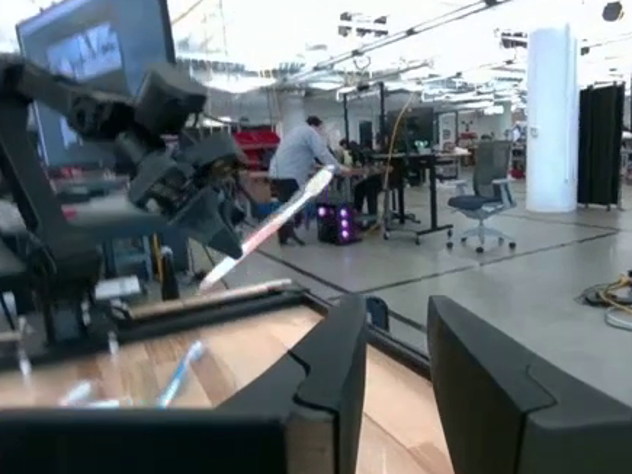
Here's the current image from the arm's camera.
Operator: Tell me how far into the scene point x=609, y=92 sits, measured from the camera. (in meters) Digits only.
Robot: 5.40
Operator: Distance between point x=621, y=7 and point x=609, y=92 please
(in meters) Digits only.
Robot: 0.94
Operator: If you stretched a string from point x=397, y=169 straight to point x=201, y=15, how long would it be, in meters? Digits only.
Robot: 2.93
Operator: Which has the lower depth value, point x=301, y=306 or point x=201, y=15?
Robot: point x=301, y=306
